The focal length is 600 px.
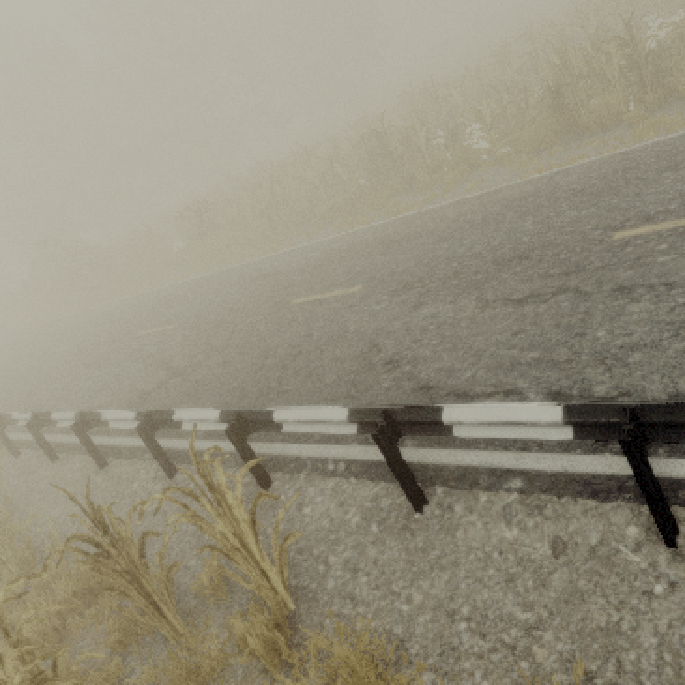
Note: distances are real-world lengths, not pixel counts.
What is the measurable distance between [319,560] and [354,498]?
0.69 metres

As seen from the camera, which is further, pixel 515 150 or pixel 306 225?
pixel 306 225

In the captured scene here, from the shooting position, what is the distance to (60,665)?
17.6ft

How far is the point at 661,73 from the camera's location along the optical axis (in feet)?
39.3

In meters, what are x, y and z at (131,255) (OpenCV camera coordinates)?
(-9.83, -4.11, 26.95)

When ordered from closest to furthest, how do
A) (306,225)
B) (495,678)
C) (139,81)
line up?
(495,678) → (306,225) → (139,81)

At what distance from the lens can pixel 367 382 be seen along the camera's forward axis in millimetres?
7474

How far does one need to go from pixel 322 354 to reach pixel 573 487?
4454 millimetres

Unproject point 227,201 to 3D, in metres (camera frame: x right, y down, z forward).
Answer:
(-4.13, -5.07, 20.54)

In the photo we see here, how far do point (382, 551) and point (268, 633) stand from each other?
1.14m

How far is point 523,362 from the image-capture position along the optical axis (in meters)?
6.27

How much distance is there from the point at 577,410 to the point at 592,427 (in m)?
0.18

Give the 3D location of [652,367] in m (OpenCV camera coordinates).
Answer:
(2.60, 0.17, 5.33)

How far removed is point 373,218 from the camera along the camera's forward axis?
14.6 meters

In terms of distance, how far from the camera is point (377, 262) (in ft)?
35.9

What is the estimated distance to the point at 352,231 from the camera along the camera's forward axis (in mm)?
14209

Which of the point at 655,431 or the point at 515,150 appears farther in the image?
the point at 515,150

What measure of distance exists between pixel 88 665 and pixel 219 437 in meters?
2.97

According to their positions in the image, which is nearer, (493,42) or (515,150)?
(515,150)

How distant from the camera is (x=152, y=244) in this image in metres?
24.7

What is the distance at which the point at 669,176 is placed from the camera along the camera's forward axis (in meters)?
8.15

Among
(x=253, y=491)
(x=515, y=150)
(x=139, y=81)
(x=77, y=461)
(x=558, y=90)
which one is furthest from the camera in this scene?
(x=139, y=81)
